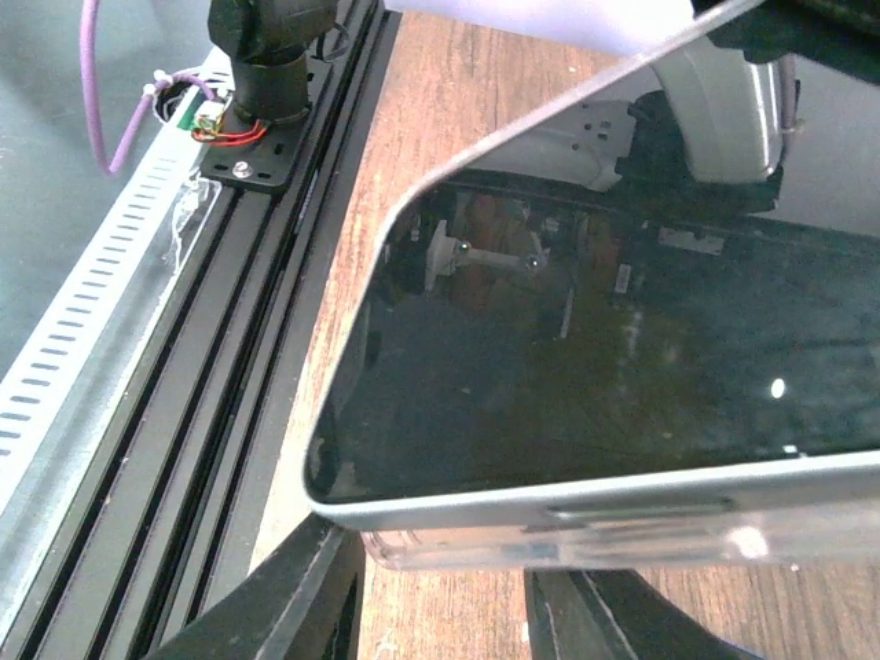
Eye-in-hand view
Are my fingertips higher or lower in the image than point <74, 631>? higher
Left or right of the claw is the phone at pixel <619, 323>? right
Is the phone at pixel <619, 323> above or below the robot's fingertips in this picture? above
